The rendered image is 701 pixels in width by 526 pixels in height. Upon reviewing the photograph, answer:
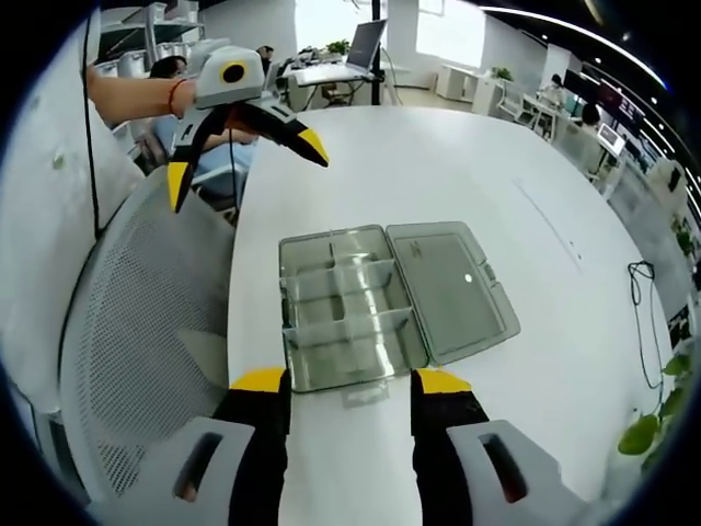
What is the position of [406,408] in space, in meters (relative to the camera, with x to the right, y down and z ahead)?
(0.053, 0.134, 0.188)

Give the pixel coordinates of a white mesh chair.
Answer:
(144, 330)

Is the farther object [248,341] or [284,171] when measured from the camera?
[284,171]

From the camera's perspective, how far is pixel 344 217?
33.0cm

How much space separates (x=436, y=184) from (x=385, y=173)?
3.79 inches

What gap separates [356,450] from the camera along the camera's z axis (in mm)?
165

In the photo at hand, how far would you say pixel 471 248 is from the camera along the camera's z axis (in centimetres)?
26.1

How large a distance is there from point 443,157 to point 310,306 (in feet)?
1.40

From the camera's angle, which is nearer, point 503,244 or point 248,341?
point 248,341

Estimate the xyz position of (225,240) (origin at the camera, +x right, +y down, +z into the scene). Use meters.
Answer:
(-0.187, -0.041, 0.306)

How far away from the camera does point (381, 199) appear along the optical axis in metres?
0.35

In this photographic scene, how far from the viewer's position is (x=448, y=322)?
211 mm

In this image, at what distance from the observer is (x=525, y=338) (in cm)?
21.8

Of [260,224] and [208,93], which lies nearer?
[208,93]

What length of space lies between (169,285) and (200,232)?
89 mm

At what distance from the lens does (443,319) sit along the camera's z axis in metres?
0.21

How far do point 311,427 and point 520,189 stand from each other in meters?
0.57

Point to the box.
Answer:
(351, 318)

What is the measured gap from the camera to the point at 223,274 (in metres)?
0.29
